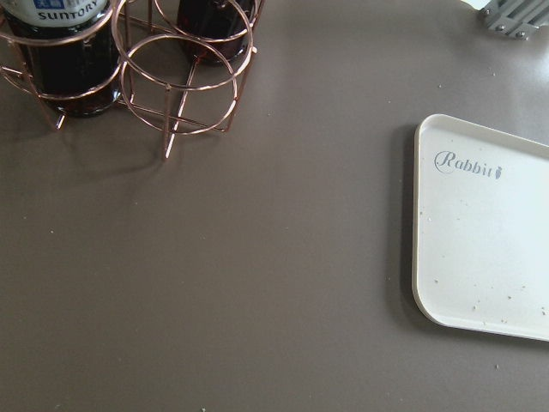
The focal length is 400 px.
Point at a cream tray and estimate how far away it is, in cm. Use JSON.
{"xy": [489, 249], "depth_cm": 40.9}
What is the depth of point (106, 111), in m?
0.339
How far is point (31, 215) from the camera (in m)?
0.302
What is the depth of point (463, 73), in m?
0.473
